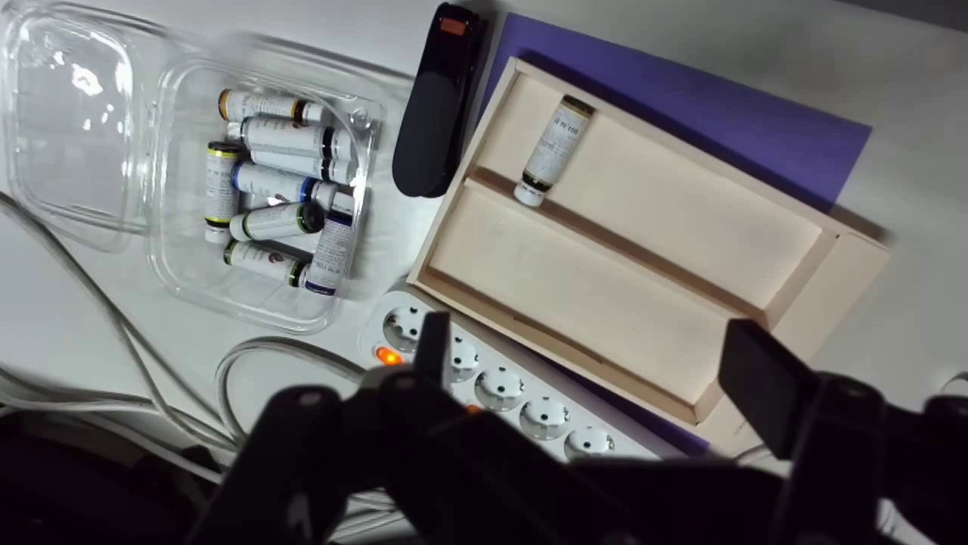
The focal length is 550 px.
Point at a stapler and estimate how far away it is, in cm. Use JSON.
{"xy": [438, 107], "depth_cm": 35.6}
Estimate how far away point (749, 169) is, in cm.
39.0
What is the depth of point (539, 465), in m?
0.087
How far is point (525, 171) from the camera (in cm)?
39.4
